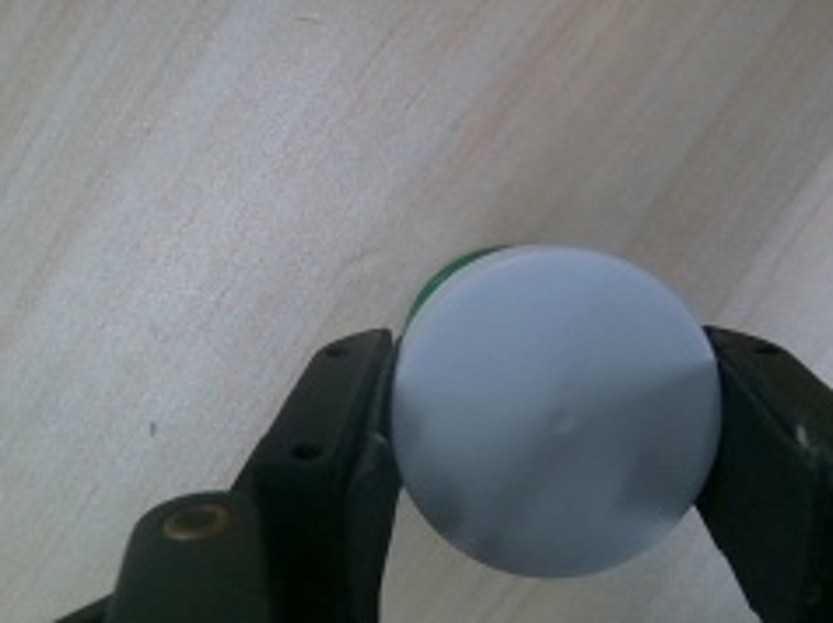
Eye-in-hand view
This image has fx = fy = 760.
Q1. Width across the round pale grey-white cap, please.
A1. 39 millimetres

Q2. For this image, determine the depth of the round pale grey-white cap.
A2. 89 millimetres

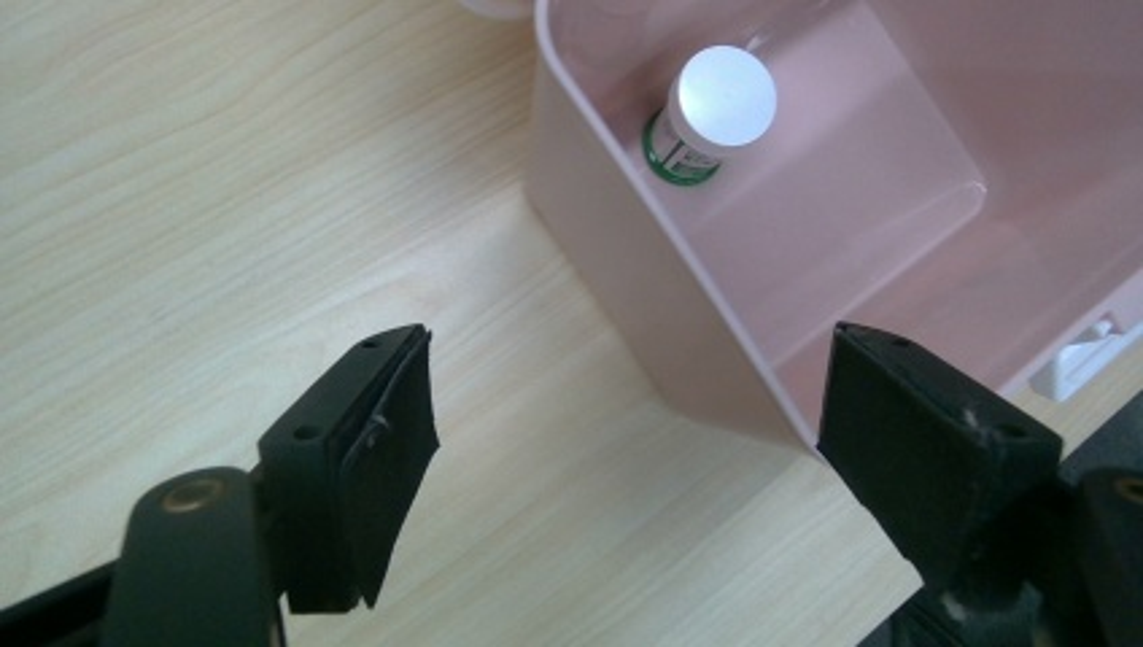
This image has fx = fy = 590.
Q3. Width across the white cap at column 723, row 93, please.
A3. 42 millimetres

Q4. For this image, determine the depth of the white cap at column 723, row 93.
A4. 223 millimetres

